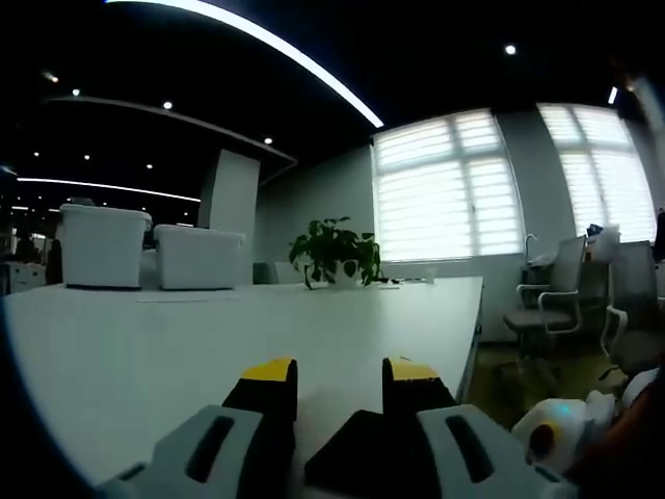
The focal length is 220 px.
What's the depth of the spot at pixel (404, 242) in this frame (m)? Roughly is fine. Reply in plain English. The spot at pixel (404, 242) has a depth from the camera of 2.54 metres.
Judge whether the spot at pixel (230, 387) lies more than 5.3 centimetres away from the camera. yes
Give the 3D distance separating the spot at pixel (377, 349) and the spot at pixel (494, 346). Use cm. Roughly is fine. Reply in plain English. The estimated distance from the spot at pixel (494, 346) to the spot at pixel (377, 349) is 238 centimetres.
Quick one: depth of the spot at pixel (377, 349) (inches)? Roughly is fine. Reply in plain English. From the viewpoint of this photo, the spot at pixel (377, 349) is 9 inches away.
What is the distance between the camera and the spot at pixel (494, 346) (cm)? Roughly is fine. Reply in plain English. The distance from the camera to the spot at pixel (494, 346) is 175 centimetres.
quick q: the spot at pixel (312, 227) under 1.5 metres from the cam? yes
